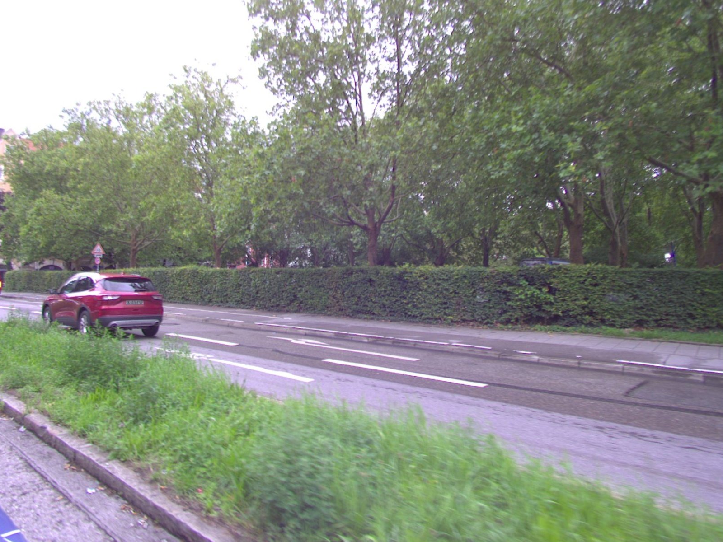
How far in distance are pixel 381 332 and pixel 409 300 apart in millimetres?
2445

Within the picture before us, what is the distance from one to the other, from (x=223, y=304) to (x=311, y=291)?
240 inches

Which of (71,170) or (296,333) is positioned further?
(71,170)

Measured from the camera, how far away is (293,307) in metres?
18.3

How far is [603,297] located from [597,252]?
1177 inches

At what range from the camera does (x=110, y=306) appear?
9753mm

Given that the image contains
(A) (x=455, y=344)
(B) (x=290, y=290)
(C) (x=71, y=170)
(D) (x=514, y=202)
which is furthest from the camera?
(C) (x=71, y=170)

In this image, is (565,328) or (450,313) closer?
(565,328)

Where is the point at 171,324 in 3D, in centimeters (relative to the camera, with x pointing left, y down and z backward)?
(458, 125, -1054)

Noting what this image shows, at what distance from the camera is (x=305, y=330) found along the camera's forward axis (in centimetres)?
1355

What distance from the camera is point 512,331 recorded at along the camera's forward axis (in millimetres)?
13121

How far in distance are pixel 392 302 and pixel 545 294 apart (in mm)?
4798

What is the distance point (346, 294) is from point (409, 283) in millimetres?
2626

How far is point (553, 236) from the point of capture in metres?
49.8

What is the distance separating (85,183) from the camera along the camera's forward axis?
34804 mm

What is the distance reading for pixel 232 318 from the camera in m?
17.3

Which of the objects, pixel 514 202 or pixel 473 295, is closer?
pixel 473 295

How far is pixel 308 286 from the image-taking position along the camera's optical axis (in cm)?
1772

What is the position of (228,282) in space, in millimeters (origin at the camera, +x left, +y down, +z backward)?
(6346, 522, -21090)

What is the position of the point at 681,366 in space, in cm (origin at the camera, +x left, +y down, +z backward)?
(-550, 162, -820)

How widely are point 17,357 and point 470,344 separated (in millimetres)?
8871

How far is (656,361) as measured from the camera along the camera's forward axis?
8543mm

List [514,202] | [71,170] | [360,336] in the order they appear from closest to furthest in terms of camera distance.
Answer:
[360,336]
[514,202]
[71,170]
